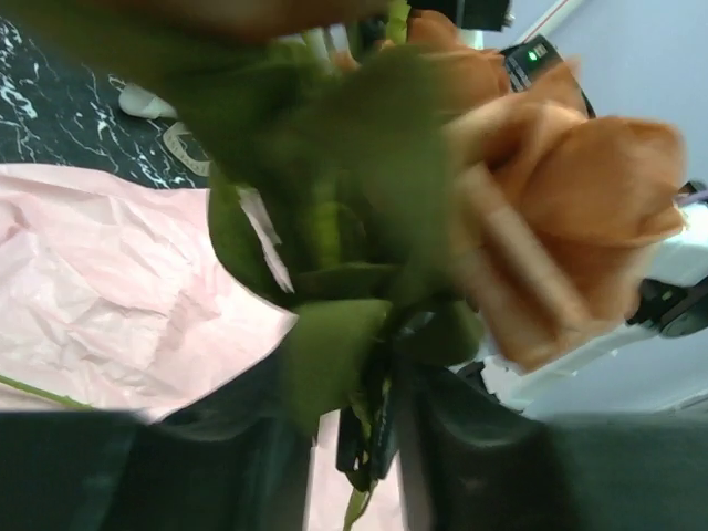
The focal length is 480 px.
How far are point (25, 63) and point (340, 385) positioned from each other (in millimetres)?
658

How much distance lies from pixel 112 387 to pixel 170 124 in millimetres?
417

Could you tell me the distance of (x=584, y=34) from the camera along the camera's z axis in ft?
2.294

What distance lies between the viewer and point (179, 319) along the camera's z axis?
498mm

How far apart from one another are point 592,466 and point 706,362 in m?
0.858

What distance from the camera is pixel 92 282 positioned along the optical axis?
452mm

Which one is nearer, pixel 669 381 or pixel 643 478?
pixel 643 478

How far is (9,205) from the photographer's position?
44.1 centimetres

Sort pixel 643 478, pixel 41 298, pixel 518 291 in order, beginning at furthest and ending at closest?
pixel 41 298 > pixel 518 291 > pixel 643 478

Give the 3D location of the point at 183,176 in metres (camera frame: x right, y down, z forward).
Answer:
(-0.228, -0.119, 0.639)

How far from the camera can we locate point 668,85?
656 mm

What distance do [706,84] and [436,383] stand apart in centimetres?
75.6

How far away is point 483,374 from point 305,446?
1.823ft

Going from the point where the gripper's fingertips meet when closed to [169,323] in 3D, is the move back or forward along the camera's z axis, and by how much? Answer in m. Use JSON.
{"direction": "forward", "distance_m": 0.336}

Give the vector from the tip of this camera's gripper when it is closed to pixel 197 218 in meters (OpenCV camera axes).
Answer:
(-0.196, -0.078, 0.454)

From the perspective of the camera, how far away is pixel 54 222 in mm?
459

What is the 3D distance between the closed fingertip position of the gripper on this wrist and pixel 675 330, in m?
0.417

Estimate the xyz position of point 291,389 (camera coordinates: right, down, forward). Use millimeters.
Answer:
(-11, 23, 88)

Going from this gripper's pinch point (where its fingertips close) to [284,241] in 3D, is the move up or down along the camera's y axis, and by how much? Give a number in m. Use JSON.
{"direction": "up", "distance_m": 0.024}

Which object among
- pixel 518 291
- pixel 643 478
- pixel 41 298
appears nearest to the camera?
pixel 643 478

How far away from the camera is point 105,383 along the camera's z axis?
0.407 metres

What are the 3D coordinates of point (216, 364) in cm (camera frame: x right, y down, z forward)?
(-14.4, 10.3, 49.9)

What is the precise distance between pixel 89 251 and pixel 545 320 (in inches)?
19.22

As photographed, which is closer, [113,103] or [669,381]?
[113,103]

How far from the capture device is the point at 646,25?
2.155 ft

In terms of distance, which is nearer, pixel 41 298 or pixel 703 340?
pixel 41 298

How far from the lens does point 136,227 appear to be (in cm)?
52.8
